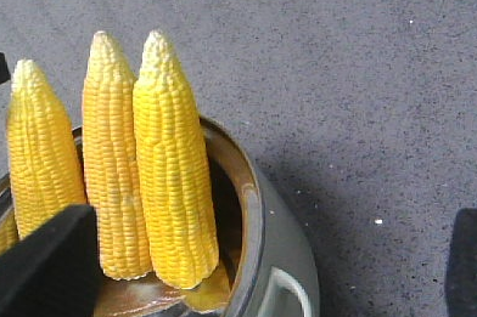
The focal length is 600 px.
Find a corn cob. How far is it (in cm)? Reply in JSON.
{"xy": [106, 98], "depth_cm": 39.7}
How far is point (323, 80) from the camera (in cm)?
60.2
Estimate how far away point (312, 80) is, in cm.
60.7
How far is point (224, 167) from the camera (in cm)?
40.0
